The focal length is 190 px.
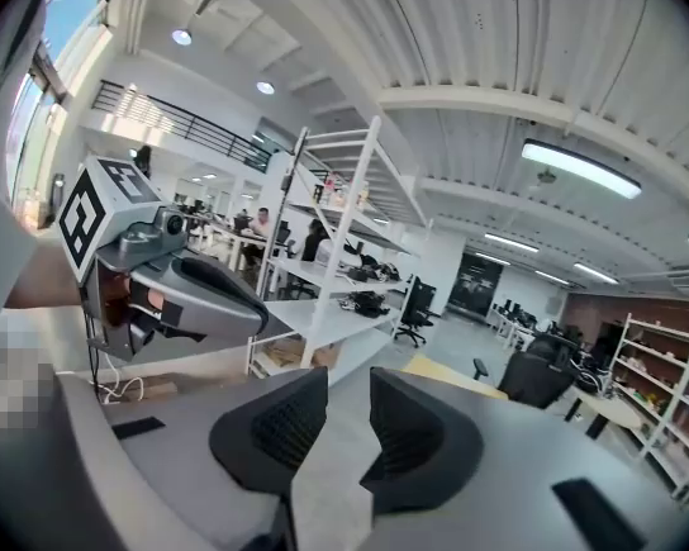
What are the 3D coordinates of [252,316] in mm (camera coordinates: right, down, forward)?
(-77, 34, 150)

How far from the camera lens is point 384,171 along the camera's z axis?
1232mm

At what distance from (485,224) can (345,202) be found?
14.769 feet

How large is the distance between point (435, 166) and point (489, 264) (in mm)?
3831

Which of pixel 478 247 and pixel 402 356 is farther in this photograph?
pixel 478 247

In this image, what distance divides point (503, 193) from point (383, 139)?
2.12 meters

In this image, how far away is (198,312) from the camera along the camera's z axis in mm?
123

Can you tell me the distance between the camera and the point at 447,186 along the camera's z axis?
9.302ft

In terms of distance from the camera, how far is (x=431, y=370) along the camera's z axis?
999mm

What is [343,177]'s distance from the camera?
1.62 metres

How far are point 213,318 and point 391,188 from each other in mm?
1656

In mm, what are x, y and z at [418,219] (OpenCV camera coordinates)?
(916, -690, 2217)

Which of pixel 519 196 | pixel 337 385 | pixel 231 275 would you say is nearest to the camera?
pixel 231 275

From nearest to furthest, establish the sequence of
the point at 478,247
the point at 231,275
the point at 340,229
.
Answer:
the point at 231,275 → the point at 340,229 → the point at 478,247

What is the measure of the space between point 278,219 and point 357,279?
73.2cm

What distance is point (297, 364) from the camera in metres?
1.50

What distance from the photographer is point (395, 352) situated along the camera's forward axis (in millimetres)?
2841

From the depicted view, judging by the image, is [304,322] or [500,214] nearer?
[304,322]

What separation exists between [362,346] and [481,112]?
2.88 m

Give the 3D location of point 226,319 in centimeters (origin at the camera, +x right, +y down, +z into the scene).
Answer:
(-9.4, 3.5, 13.6)

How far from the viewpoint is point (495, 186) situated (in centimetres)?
234.4

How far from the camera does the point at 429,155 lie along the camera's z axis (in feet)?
7.61

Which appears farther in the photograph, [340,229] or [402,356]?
[402,356]
